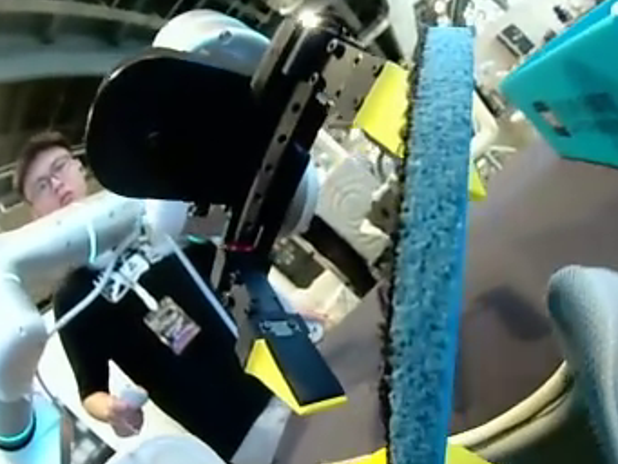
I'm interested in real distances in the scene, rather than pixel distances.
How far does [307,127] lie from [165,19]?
19.661 ft

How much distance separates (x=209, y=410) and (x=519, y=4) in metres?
7.289

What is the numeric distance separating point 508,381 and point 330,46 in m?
0.235

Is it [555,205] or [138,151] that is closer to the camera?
[138,151]

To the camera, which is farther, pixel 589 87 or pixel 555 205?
pixel 555 205

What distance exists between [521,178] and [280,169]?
0.516 meters

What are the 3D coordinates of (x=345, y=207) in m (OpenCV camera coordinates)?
(0.297, -0.203, 3.180)

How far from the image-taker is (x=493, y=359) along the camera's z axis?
0.258 metres

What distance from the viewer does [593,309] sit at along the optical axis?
0.169 ft

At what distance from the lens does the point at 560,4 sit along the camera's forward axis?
4.808 meters

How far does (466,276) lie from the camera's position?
0.437 metres

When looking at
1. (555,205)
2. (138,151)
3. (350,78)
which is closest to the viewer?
(350,78)

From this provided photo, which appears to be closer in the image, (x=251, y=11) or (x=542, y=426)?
(x=542, y=426)

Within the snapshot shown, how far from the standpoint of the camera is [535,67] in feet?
1.005

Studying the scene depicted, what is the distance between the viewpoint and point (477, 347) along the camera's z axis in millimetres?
294

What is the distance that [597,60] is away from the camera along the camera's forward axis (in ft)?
0.639

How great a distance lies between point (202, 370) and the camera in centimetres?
86.5

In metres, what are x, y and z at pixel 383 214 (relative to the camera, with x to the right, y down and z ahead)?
(0.535, -0.127, 2.744)

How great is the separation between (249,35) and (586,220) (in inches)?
12.61

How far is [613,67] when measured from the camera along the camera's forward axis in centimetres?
18.2

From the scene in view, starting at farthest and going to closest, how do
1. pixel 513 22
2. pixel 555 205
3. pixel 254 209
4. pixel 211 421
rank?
pixel 513 22 → pixel 211 421 → pixel 555 205 → pixel 254 209

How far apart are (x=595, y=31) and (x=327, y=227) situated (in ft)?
10.173

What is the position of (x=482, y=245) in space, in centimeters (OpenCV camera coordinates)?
(23.0, 1.4, 47.1)
